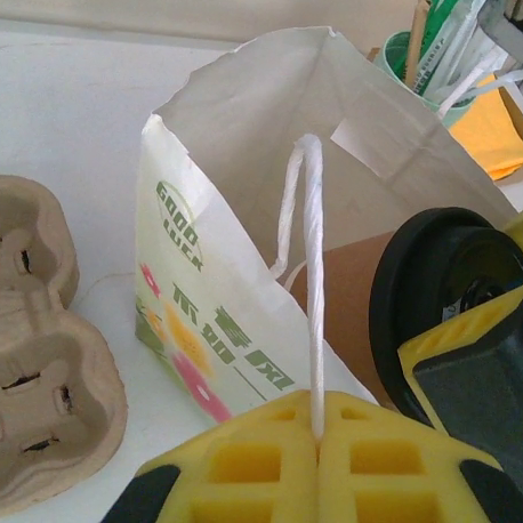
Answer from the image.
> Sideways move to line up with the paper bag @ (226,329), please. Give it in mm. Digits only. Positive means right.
-37
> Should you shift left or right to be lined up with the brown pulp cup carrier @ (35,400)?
left
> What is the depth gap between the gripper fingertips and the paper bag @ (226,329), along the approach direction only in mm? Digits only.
80
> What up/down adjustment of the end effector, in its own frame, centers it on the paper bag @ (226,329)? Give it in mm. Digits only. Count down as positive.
36
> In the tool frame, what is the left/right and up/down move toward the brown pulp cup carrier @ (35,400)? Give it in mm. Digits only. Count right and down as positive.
-185, 145
